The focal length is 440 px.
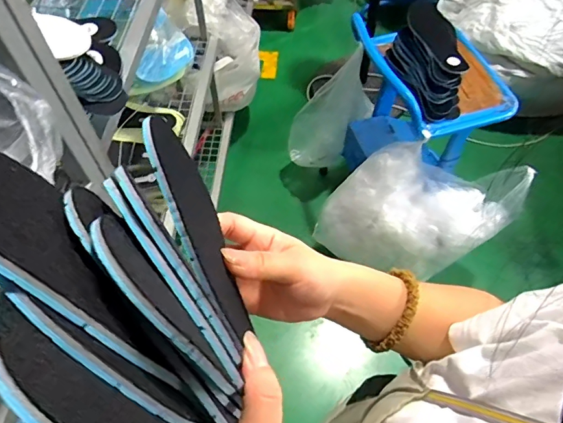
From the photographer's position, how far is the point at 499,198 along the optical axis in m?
1.203

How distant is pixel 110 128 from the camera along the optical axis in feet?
1.966

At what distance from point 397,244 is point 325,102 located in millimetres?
507

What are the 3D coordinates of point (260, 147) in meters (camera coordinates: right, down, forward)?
(-0.080, -0.247, 1.695)

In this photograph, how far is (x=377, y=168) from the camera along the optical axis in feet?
3.708

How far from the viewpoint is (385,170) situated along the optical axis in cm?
112.1

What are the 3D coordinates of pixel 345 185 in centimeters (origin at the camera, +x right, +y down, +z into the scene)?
(16.8, -6.7, 115.3)

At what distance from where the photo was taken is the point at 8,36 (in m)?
0.360

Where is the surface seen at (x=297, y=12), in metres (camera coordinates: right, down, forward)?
(0.071, -0.913, 2.015)

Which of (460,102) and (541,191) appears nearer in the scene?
(460,102)

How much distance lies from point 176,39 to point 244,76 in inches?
19.14

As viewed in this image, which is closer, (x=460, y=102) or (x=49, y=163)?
(x=49, y=163)

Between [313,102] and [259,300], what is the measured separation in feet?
3.753

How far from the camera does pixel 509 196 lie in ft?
3.879

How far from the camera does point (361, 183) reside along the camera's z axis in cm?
114.3

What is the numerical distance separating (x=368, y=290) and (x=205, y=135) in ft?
4.309

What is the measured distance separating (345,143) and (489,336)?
121.6 cm

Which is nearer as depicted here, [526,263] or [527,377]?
[527,377]

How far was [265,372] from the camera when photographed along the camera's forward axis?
21.5cm

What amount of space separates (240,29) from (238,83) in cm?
24.8

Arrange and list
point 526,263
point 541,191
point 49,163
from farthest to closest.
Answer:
point 541,191
point 526,263
point 49,163

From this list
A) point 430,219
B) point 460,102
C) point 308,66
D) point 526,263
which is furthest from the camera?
point 308,66

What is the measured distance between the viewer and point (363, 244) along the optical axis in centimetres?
119.1
